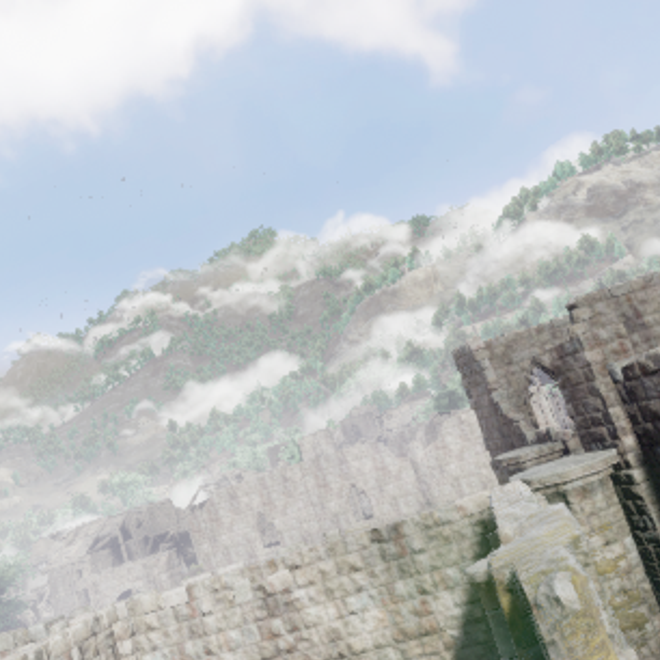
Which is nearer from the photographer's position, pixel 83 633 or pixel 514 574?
pixel 514 574

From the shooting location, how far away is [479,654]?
1399 centimetres

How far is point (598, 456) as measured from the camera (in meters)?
14.6

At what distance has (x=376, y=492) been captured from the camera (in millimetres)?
53325

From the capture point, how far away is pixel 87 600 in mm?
67906

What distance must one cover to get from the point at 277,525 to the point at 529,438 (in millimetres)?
36388

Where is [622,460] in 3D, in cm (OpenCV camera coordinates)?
(626, 286, 1487)

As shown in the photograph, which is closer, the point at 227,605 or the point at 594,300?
the point at 227,605

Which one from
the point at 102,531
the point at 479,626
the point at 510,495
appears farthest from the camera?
the point at 102,531

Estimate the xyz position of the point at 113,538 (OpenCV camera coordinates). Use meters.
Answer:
(-21.98, 21.34, 68.86)

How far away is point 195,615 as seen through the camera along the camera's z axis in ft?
50.3

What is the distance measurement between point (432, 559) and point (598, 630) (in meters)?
7.37

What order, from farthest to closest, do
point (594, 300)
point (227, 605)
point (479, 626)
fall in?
1. point (594, 300)
2. point (227, 605)
3. point (479, 626)

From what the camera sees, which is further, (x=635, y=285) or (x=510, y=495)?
(x=635, y=285)

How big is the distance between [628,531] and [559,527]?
6.26 meters

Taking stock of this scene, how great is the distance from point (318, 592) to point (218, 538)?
44777 mm

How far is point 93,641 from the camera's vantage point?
47.9 feet

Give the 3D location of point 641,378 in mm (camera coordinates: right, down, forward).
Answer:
(6442, 1068, 14403)

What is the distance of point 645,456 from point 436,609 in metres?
5.50

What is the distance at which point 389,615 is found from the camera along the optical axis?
47.2 ft

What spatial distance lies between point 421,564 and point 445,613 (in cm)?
109

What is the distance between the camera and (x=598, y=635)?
7139 millimetres

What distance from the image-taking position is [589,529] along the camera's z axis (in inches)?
561
